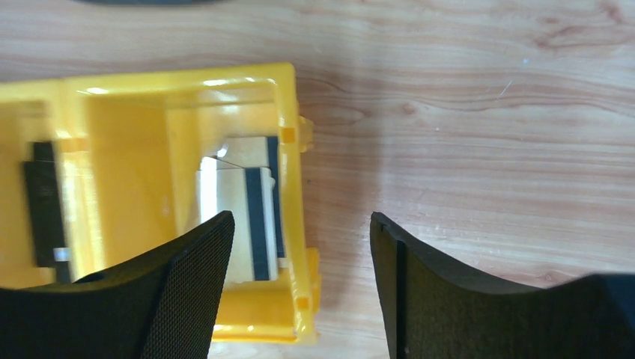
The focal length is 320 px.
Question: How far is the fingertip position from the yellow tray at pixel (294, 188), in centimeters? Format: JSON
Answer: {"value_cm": 1.9}

